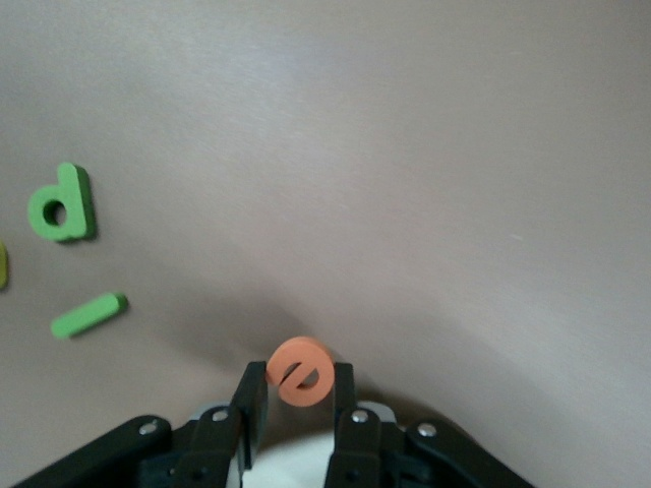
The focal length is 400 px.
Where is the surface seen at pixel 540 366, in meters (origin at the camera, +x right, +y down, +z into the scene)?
(0.101, 0.057, 0.185)

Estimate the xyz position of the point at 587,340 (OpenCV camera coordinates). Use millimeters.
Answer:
(123, 45, 185)

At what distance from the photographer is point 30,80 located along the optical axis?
173 mm

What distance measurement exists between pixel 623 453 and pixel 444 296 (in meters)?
0.117

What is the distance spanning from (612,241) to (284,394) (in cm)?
16.5

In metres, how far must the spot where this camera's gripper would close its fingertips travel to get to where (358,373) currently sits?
0.031

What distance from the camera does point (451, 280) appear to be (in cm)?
18.2

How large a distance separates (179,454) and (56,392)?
0.112m

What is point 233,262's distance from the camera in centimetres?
17.9

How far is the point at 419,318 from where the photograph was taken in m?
0.182

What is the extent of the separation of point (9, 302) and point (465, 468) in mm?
199

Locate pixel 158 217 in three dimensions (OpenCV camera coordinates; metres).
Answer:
(-0.077, -0.013, 0.177)

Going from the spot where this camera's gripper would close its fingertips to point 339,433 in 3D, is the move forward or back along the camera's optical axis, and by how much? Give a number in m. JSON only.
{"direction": "back", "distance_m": 0.053}

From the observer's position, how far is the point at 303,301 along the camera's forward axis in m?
0.181

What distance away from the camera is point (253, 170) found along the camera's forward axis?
0.177m

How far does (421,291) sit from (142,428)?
0.404 feet

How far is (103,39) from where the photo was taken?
0.173 meters

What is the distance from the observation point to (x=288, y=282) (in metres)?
0.180

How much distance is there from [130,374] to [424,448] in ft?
0.460

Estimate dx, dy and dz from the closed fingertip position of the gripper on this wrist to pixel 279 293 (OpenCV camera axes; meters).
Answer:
(-0.011, -0.038, 0.016)

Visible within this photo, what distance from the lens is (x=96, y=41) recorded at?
0.567 ft

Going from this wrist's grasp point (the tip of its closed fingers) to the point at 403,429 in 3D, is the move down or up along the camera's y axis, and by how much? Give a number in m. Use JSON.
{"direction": "down", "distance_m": 0.026}
